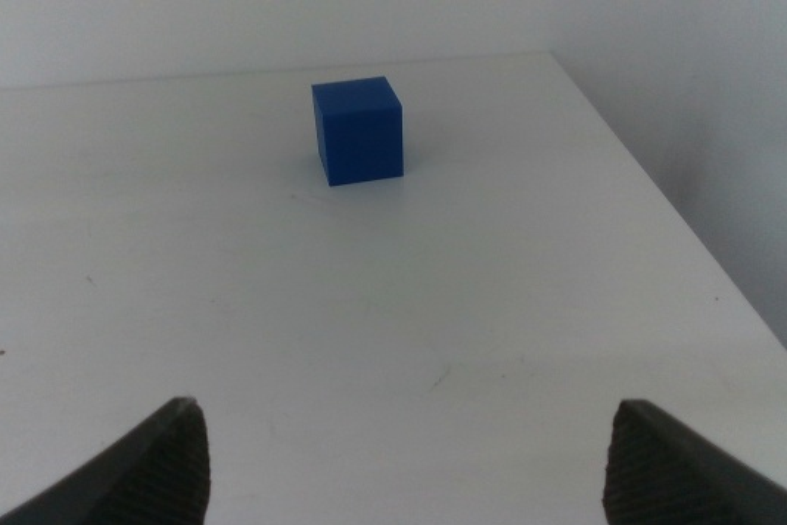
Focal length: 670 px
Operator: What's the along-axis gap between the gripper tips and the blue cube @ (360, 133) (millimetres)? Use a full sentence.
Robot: The along-axis distance from the fingertips to the blue cube @ (360, 133) works out to 330 mm.
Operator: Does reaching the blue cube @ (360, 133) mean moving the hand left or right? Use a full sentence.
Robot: Measured against the claw, the blue cube @ (360, 133) lies left.
